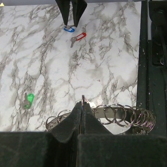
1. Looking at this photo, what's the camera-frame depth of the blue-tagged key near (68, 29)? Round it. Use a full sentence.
The distance between the lens and the blue-tagged key near (68, 29) is 61 cm.
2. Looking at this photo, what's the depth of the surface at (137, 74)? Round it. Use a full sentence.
The distance between the lens and the surface at (137, 74) is 44 cm.
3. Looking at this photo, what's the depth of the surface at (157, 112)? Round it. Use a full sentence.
The distance between the lens and the surface at (157, 112) is 37 cm.
